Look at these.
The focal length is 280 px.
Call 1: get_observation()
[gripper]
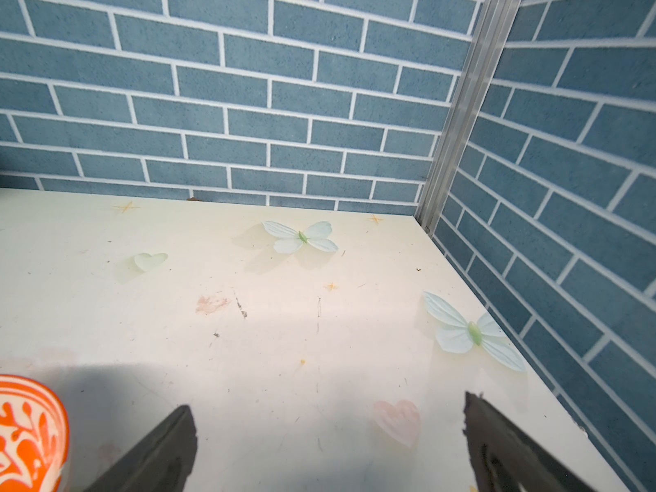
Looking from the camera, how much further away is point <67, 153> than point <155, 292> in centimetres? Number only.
13.5

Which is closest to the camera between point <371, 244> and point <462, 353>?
point <462, 353>

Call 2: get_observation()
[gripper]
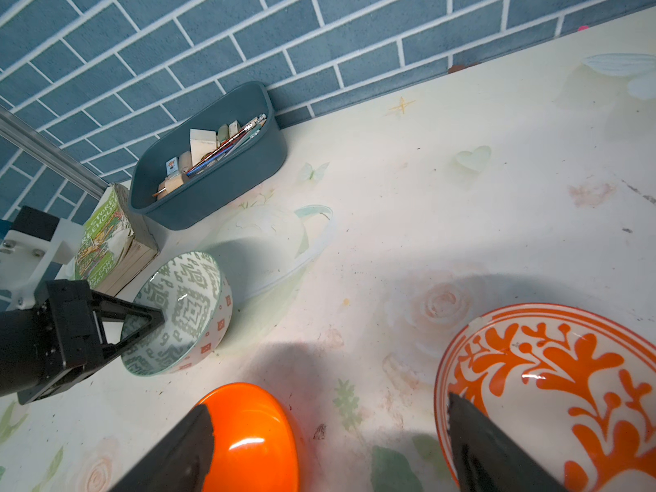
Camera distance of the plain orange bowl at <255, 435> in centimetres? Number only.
22.0

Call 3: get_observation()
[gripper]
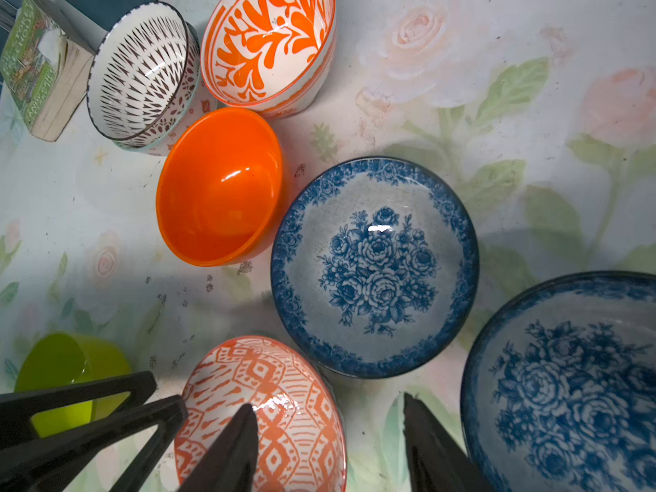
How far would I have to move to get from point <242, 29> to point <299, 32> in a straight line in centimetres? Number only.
4.9

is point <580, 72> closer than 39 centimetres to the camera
yes

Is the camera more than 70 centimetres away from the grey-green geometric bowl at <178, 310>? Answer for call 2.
no

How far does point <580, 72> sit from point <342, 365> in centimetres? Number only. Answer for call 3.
23.4

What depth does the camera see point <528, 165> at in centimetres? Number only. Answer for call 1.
36.1

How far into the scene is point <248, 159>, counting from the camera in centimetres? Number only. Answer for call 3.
24.1

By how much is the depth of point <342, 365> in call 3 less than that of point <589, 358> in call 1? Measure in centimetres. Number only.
12.5

